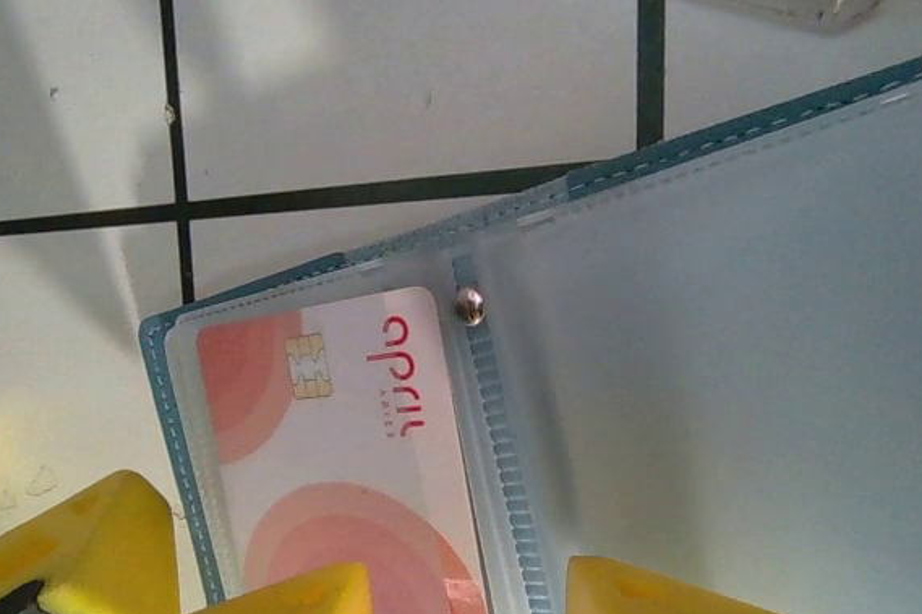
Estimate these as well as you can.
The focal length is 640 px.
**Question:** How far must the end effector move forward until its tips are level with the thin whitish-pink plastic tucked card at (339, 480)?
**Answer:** around 0.024 meters

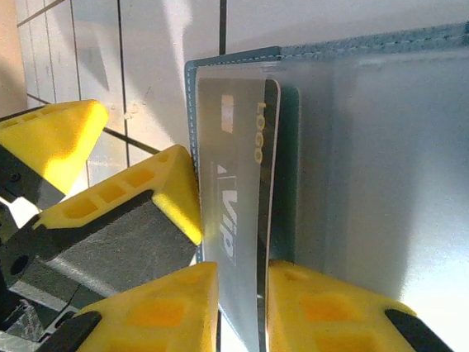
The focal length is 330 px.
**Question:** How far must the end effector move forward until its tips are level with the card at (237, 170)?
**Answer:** around 0.018 meters

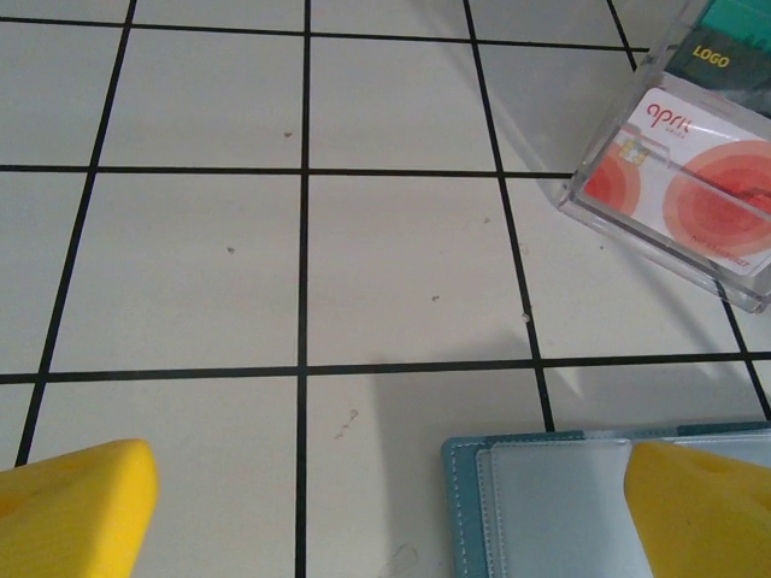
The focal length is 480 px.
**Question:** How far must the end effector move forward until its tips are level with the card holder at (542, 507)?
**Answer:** around 0.055 meters

